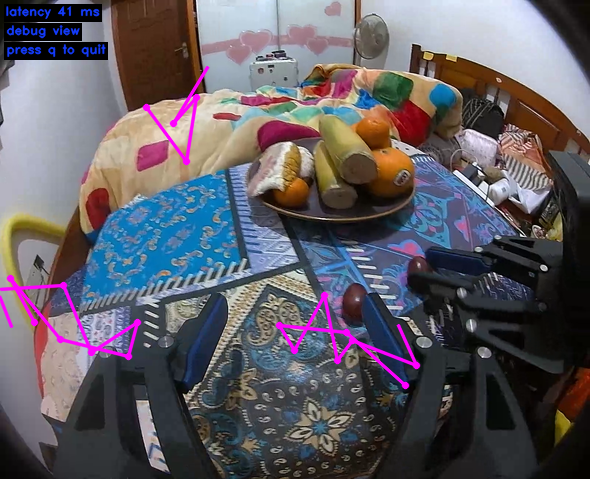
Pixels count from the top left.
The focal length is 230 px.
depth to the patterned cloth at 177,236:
21.3 centimeters.
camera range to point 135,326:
14.1 centimeters.
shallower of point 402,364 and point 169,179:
Point 402,364.
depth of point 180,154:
43.4 centimeters.
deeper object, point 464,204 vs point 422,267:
Point 464,204.
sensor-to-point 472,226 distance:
20.1 centimeters.
